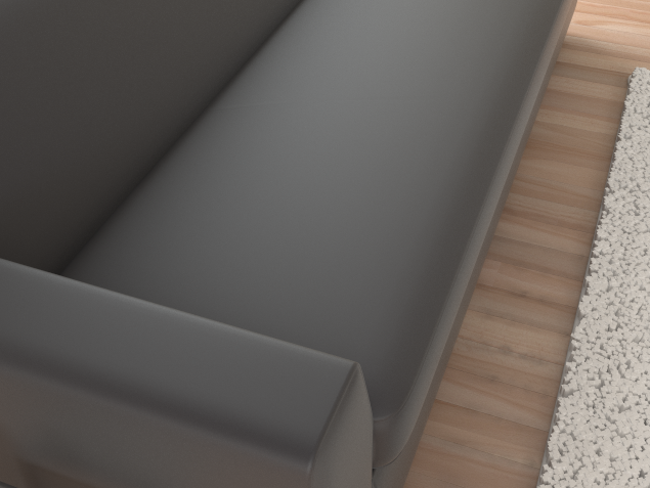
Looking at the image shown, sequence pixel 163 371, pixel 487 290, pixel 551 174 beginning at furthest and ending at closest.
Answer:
pixel 551 174 → pixel 487 290 → pixel 163 371

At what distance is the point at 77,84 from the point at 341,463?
2.54 feet

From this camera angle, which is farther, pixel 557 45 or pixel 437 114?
pixel 557 45

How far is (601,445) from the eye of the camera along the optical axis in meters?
1.69

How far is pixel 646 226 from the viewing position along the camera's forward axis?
212cm

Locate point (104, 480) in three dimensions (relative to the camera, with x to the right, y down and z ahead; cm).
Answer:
(-27, 29, 113)

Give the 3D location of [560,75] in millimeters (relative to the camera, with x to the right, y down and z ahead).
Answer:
(712, -510, 2680)

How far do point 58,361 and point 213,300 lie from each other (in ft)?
1.12

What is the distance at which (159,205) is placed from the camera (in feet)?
4.98

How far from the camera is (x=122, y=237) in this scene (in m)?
1.46

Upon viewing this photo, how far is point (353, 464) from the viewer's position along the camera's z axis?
110cm

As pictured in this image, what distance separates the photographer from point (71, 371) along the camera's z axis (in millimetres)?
1044

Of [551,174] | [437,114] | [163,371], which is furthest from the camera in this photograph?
[551,174]

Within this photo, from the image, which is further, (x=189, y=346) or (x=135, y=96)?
(x=135, y=96)

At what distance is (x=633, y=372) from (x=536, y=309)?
0.26m

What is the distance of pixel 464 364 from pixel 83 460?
3.11 ft

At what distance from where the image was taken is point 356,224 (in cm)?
148

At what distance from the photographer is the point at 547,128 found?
2.48 m

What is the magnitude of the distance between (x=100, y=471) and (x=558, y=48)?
186cm

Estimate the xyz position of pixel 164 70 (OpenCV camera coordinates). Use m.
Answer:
(-0.29, -0.32, 1.62)

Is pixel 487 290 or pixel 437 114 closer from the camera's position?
pixel 437 114

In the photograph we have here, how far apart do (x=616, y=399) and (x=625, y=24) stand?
1.59 metres

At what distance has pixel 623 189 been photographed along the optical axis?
2218mm
